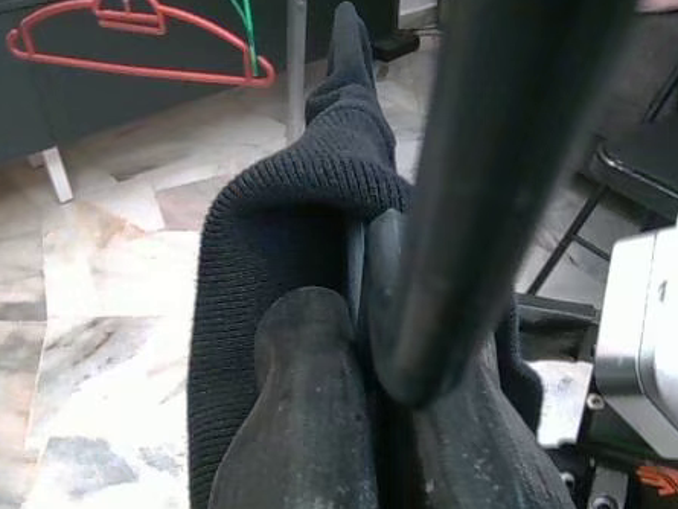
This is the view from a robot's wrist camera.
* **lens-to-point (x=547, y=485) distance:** 6 cm
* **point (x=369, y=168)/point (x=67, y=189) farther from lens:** Point (x=67, y=189)
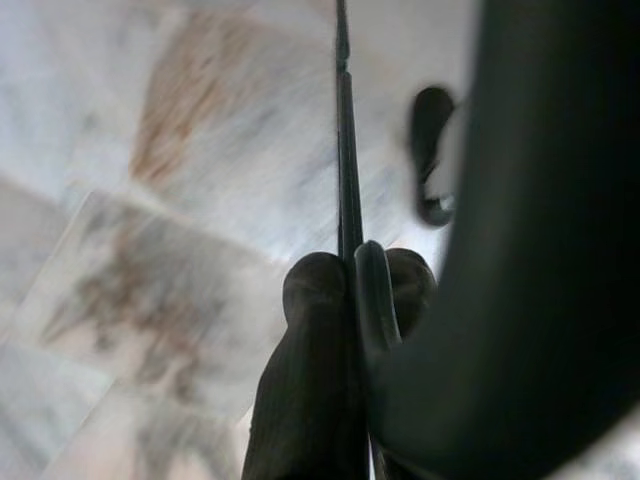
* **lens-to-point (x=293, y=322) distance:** 8 cm
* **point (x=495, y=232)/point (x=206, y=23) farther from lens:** Point (x=206, y=23)
